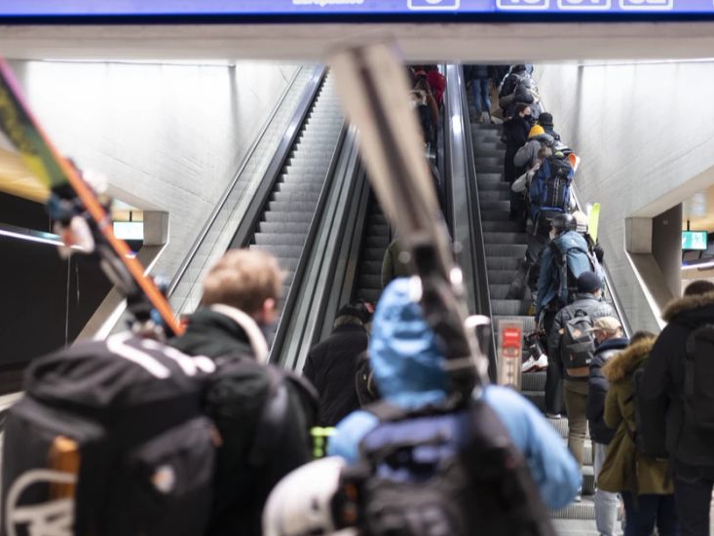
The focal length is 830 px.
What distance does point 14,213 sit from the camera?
12996mm

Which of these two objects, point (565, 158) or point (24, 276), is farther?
point (24, 276)

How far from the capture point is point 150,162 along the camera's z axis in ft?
29.0

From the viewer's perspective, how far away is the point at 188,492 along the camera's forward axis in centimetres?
190

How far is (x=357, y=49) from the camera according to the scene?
4.96ft

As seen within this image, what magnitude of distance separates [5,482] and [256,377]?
2.01 feet

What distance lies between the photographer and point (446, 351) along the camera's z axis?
170 cm

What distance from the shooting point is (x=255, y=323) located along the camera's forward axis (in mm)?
2330

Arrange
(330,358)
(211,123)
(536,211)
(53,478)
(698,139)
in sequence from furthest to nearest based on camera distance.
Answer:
(211,123) > (536,211) > (698,139) > (330,358) > (53,478)

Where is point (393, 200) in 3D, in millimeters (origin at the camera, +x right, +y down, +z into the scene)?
(70, -131, 1604)

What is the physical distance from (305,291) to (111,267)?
6.60 m

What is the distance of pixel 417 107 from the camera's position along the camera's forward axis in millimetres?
11949

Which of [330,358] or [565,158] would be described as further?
[565,158]

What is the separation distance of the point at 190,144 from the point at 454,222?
11.0 ft

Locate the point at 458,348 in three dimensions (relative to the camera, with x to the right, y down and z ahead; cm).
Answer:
(21, 16, 169)

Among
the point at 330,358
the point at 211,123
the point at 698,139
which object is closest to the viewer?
the point at 330,358

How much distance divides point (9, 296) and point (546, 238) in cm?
987

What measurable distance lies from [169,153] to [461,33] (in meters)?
5.50

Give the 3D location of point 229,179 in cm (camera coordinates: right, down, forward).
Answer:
(-176, -122, 1153)

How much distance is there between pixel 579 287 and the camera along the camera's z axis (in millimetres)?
6336

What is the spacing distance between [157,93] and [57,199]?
7.28 m

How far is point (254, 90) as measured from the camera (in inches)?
504

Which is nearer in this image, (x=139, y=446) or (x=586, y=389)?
(x=139, y=446)
